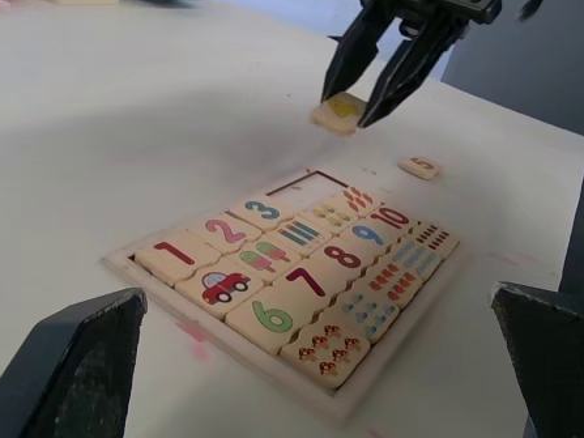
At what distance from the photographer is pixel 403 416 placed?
0.659 ft

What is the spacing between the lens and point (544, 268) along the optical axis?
0.350 metres

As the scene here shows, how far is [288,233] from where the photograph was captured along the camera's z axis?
291mm

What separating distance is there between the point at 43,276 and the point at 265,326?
0.095 metres

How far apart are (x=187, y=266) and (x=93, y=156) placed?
118mm

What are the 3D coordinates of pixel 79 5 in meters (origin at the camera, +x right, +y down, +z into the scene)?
(-0.266, -0.265, 0.645)

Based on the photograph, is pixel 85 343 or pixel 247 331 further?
pixel 247 331

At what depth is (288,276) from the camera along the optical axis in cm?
25.5

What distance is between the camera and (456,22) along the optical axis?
1.062 feet

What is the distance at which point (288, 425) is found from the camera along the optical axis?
18.1 centimetres

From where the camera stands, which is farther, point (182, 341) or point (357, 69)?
point (357, 69)

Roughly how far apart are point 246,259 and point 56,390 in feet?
0.647

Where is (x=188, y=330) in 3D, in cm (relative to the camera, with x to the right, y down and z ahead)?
(-4.2, 4.5, 20.7)

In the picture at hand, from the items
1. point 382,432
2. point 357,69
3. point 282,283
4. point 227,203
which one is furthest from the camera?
point 357,69

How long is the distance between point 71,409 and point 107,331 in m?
0.017

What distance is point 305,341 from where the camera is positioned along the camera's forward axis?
21.7cm

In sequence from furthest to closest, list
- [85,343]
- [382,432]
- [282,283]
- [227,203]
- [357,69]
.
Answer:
[357,69] > [227,203] > [282,283] > [382,432] > [85,343]

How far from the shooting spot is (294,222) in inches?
11.96

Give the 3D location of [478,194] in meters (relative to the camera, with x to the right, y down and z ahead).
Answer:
(0.154, -0.020, 0.435)

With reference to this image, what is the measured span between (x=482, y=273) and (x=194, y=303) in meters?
0.188

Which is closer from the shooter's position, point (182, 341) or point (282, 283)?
point (182, 341)

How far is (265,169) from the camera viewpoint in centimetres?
36.4

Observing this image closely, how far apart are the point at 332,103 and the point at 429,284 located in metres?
0.140
